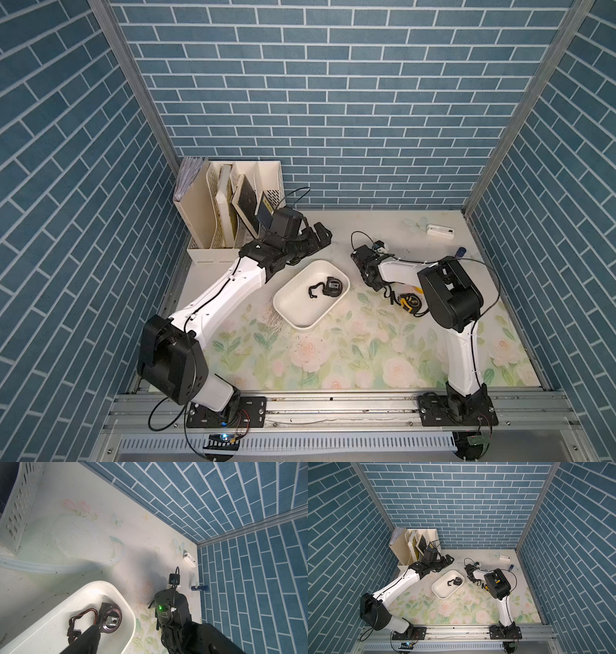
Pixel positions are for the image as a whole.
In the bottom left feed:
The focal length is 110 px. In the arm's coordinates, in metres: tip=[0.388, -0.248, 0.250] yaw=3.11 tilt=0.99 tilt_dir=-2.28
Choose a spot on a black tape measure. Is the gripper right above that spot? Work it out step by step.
Black tape measure: pixel (110, 618)
Spot straight below the gripper: (83, 605)
Offset right in the image ≈ 0.056 m
Offset up in the image ≈ -0.030 m
Image right, in the arm's axes = (cos(yaw), sin(yaw)) = (cos(3.11), sin(3.11)) = (-1.000, 0.032)
Image up, in the arm's axes = (-sin(yaw), cos(yaw)) = (-0.032, -1.000)
Move = offset right × image right + offset up × image up = 0.056 × (-1.000, 0.032) + (-0.030) × (-0.032, -1.000) = (-0.055, 0.032) m
New position = tip + move = (0.388, -0.248) + (-0.055, 0.032) = (0.333, -0.216) m
Distance to move = √((-0.055)² + 0.032²) = 0.064 m
Lined up (within 0.02 m)? 0.064 ≥ 0.02, so no
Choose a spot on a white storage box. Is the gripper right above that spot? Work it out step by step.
White storage box: pixel (49, 628)
Spot straight below the gripper: (83, 605)
Offset right in the image ≈ -0.056 m
Offset up in the image ≈ -0.038 m
Image right, in the arm's axes = (cos(yaw), sin(yaw)) = (cos(3.11), sin(3.11)) = (-1.000, 0.032)
Image up, in the arm's axes = (-sin(yaw), cos(yaw)) = (-0.032, -1.000)
Move = offset right × image right + offset up × image up = -0.056 × (-1.000, 0.032) + (-0.038) × (-0.032, -1.000) = (0.057, 0.036) m
New position = tip + move = (0.388, -0.248) + (0.057, 0.036) = (0.445, -0.212) m
Distance to move = √(0.057² + 0.036²) = 0.067 m
Lined up (within 0.02 m)? 0.067 ≥ 0.02, so no
